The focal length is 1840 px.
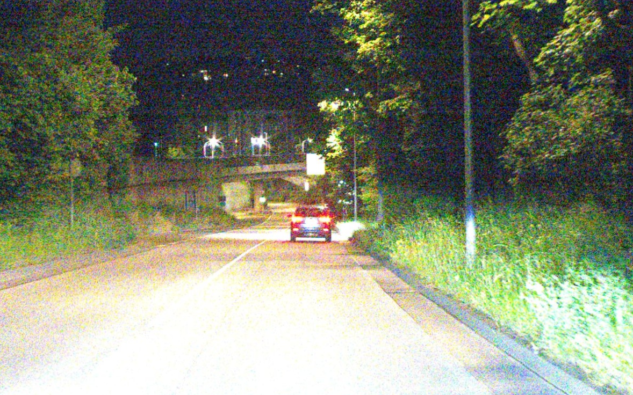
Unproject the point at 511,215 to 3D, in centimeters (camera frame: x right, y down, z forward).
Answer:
(430, 39, 4074)

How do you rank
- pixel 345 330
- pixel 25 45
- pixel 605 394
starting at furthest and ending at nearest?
pixel 25 45 > pixel 345 330 > pixel 605 394

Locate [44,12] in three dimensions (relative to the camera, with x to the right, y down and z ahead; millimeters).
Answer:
(-7226, -4909, 48936)

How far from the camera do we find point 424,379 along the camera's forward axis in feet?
51.3

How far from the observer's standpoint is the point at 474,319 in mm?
22983

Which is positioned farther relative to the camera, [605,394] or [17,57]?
[17,57]

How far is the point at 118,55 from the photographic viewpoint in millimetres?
50205

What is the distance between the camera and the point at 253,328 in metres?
21.7

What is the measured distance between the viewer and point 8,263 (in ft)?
112

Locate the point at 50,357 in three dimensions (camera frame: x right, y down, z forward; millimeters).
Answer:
(-2539, 1523, 17529)

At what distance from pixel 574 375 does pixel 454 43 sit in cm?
2897

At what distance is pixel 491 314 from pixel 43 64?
2526 centimetres

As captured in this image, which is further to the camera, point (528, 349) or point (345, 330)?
point (345, 330)

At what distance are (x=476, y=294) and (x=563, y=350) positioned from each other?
8905 millimetres

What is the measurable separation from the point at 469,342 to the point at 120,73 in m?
38.2

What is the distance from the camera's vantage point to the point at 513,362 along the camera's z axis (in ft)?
56.3

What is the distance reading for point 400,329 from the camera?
21.6 metres

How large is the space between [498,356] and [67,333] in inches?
209

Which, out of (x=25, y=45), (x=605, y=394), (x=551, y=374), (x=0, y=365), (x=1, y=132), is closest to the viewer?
(x=605, y=394)

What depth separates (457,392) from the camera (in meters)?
14.5

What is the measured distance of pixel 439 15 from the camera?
1685 inches

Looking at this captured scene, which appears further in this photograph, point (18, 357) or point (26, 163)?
point (26, 163)

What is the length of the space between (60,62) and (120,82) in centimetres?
1028
